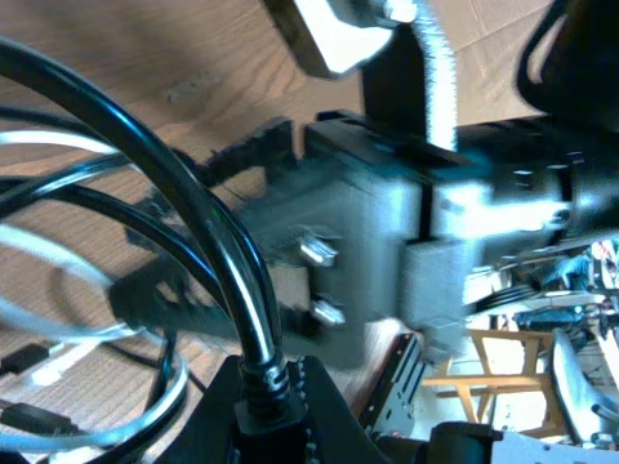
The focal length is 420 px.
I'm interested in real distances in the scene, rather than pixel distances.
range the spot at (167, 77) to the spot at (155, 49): 29 mm
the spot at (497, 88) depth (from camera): 760 mm
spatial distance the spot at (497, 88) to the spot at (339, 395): 807 mm
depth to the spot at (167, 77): 400 mm
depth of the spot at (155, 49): 396 mm
